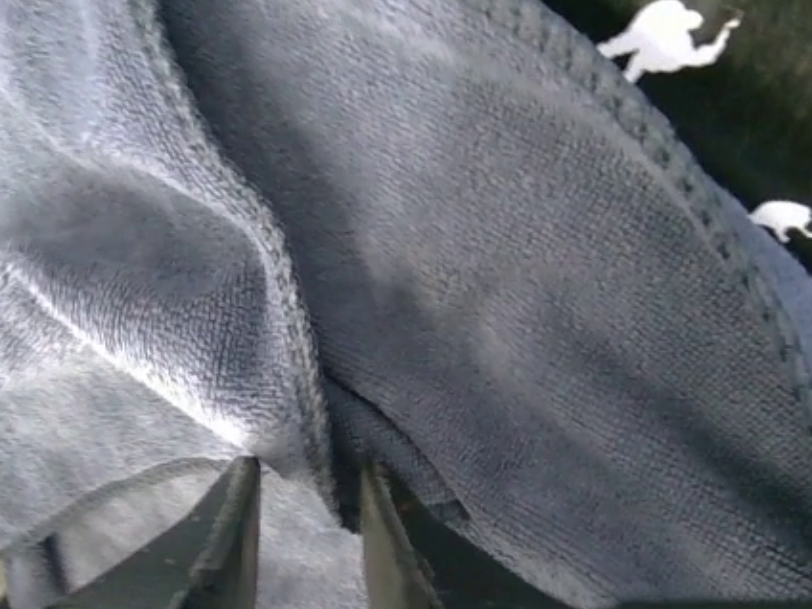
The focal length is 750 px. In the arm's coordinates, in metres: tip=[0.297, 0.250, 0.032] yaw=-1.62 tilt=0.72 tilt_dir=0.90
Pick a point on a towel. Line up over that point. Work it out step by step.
Towel: at (313, 205)
Going straight down, the gripper lands at: (308, 473)
Error right in the image ≈ -0.008 m
Error up in the image ≈ 0.050 m
Image right, in the arm's axes = (cos(yaw), sin(yaw)) = (cos(-1.62), sin(-1.62)) = (-0.049, -0.999)
Image up, in the arm's axes = (-sin(yaw), cos(yaw)) = (0.999, -0.049)
Move = error right × image right + error up × image up = -0.008 × (-0.049, -0.999) + 0.050 × (0.999, -0.049) = (0.050, 0.006) m
Goal = tip + move = (0.297, 0.250) + (0.050, 0.006) = (0.347, 0.256) m
Length of the move = √(0.050² + 0.006²) = 0.050 m
Lined up to begin with (within 0.02 m)? 0.050 ≥ 0.02, so no
